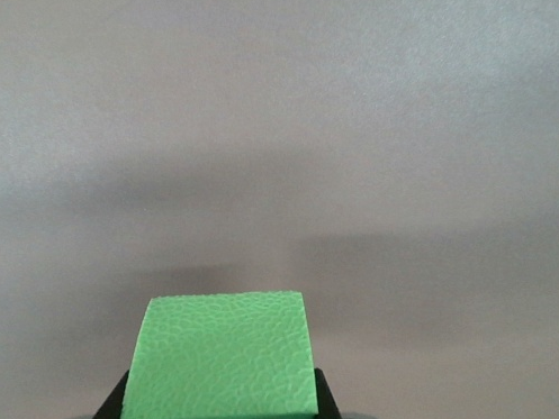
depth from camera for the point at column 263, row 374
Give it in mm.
128 mm
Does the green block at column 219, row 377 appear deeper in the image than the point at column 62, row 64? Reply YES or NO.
NO
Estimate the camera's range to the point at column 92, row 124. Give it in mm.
251 mm
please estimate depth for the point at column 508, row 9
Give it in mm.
233 mm
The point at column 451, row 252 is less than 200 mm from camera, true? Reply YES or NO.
NO
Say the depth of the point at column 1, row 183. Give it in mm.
260 mm
